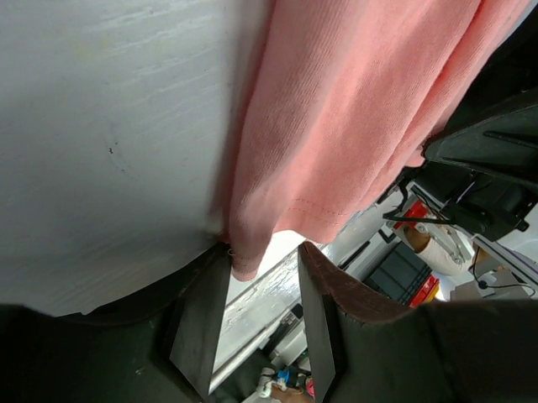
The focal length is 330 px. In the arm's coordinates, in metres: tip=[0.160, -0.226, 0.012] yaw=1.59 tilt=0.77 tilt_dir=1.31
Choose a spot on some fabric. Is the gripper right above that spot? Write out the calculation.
Fabric: pixel (361, 77)
Where the gripper would land: (258, 242)
Offset right in the picture ≈ 0.051 m
Offset up in the picture ≈ 0.062 m
Picture right, in the arm's axes = (cos(yaw), sin(yaw)) = (cos(1.59), sin(1.59)) = (-0.019, 1.000)
Picture up, in the arm's axes = (-sin(yaw), cos(yaw)) = (-1.000, -0.019)
Move = offset right × picture right + offset up × picture up = 0.051 × (-0.019, 1.000) + 0.062 × (-1.000, -0.019) = (-0.063, 0.050) m
Target = tip + move = (0.160, -0.226) + (-0.063, 0.050) = (0.097, -0.176) m
Distance to move = √((-0.063)² + 0.050²) = 0.080 m
Lined up (within 0.02 m)? 0.080 ≥ 0.02, so no
